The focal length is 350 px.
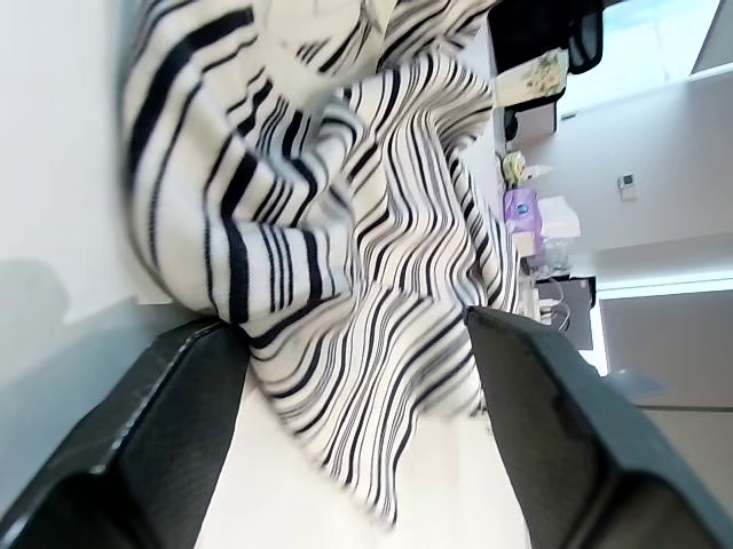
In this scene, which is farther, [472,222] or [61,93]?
[472,222]

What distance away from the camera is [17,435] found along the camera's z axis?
0.207 feet

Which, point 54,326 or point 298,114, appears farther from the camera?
point 298,114

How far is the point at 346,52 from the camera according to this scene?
5.80 inches

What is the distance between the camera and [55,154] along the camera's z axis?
0.236ft

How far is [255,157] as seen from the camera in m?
0.09

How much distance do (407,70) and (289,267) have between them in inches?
4.22

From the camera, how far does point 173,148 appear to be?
7.9cm

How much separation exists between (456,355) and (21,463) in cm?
14.9

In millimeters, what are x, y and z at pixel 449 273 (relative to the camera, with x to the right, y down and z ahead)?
(43, -10, 175)

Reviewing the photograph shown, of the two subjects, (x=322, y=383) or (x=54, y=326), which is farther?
(x=322, y=383)

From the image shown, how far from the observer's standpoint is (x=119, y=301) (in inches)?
3.07

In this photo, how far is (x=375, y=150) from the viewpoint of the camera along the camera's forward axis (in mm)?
135

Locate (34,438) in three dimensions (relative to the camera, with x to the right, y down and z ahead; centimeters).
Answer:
(-6.3, 2.8, 6.5)

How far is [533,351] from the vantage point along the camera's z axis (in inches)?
2.64

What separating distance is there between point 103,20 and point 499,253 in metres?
0.19

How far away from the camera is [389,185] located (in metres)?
0.15

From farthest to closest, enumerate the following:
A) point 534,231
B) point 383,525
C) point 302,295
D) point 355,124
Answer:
point 534,231, point 383,525, point 355,124, point 302,295

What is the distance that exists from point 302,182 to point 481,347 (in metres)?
0.07

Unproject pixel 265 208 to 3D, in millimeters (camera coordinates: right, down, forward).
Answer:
(-26, -22, 90)

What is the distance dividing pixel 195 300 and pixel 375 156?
0.293ft

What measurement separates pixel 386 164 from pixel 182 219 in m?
0.10

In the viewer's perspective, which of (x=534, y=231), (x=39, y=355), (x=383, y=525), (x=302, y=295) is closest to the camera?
(x=39, y=355)
